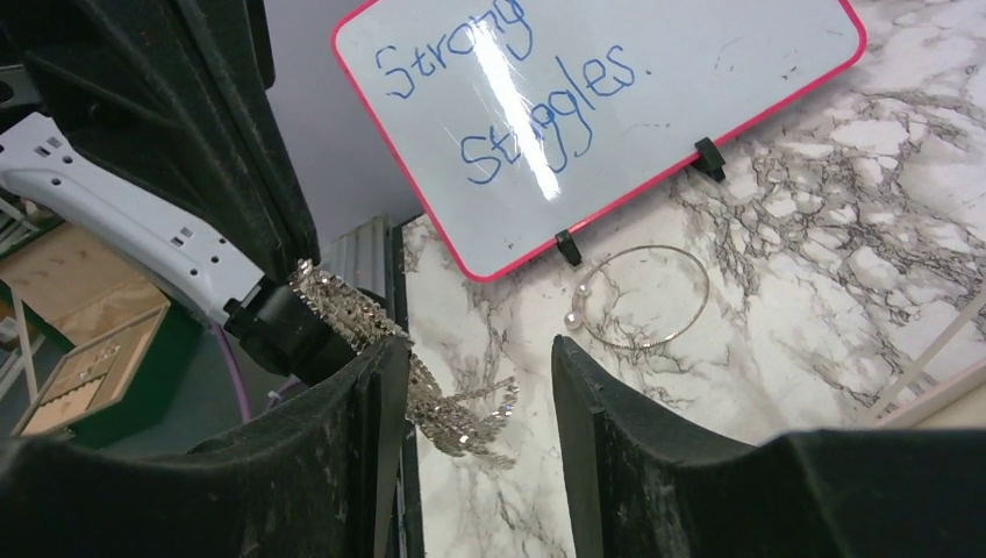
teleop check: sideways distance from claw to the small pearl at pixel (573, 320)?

Estimate: 7.3 centimetres right.

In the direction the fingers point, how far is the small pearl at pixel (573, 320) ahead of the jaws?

Close to 17.4 centimetres.

